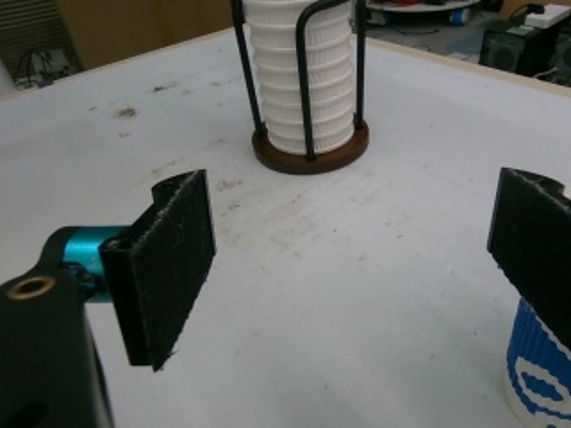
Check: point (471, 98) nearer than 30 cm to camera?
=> no
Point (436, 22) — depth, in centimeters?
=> approximately 267.2 cm
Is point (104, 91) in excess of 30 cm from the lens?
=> yes
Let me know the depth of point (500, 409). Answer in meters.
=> approximately 0.166 m
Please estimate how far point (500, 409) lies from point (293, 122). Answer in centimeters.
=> approximately 23.2 cm
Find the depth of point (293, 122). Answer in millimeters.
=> approximately 307 mm
